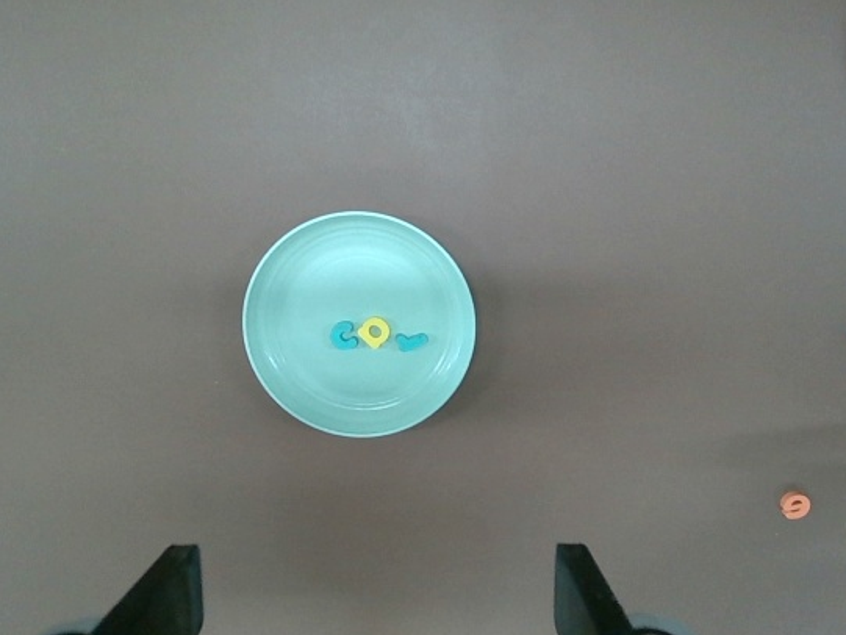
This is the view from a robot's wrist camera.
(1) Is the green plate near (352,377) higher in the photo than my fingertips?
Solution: Yes.
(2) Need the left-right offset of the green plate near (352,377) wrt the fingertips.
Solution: Left 4.9 cm.
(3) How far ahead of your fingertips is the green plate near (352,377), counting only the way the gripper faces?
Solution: About 38.1 cm.
